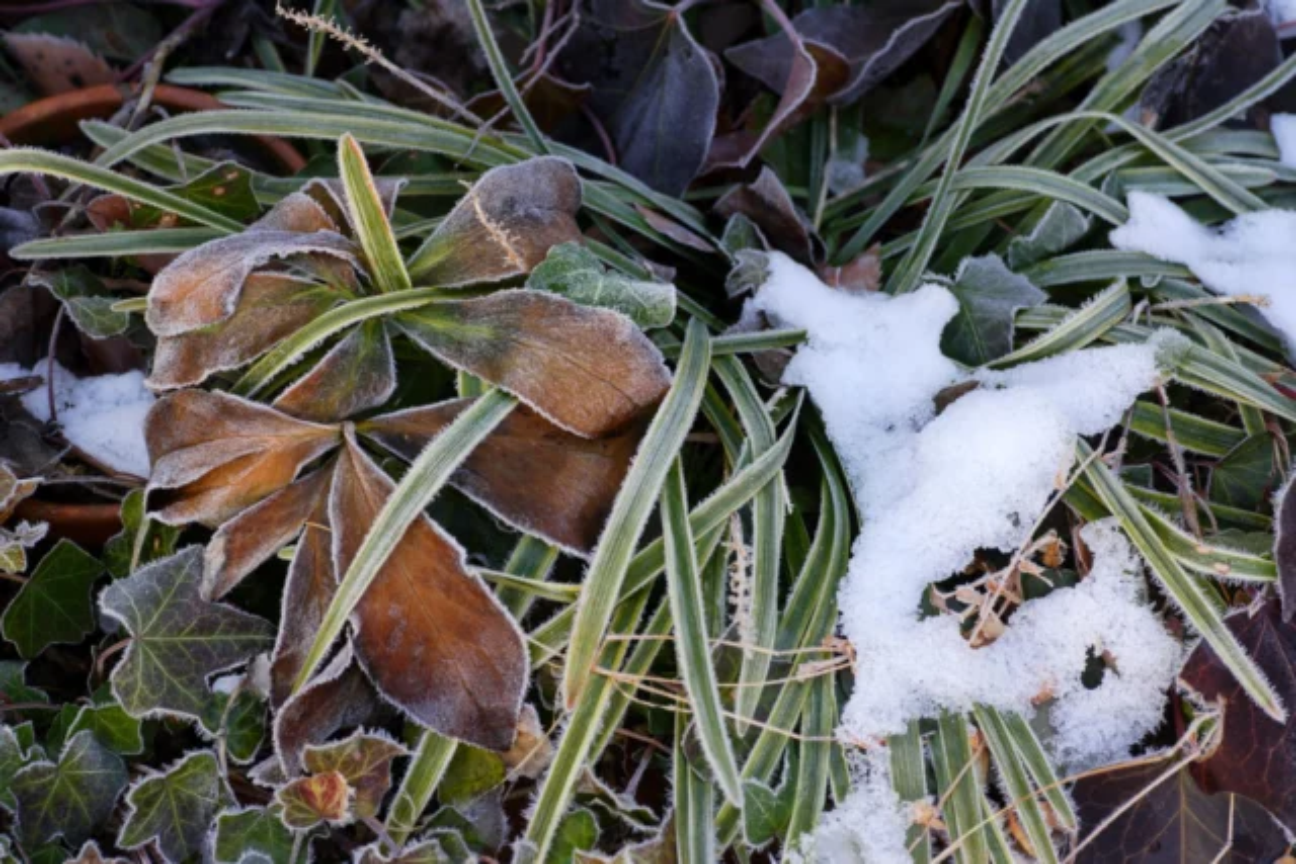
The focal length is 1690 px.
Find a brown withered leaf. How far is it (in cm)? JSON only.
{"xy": [430, 618], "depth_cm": 44.3}
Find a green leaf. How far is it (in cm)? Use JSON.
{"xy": [177, 638], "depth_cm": 46.4}
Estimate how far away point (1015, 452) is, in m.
0.464
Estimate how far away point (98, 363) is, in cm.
54.7
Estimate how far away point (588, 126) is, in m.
0.613
